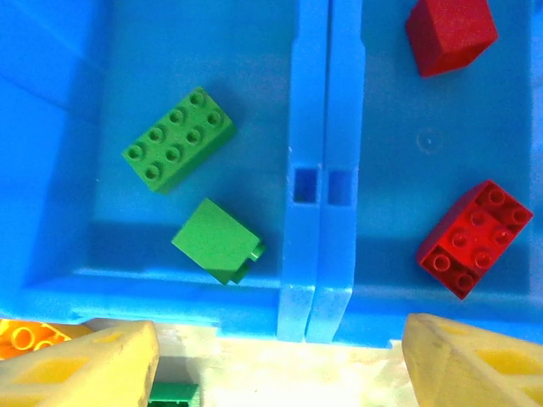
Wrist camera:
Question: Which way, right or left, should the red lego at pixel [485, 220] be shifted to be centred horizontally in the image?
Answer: left

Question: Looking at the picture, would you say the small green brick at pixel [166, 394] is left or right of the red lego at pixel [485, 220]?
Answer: left

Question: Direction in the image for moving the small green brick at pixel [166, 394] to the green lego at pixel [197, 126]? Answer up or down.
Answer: up

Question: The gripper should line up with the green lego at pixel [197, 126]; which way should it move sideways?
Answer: left

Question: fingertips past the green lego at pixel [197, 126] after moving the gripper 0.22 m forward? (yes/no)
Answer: Yes

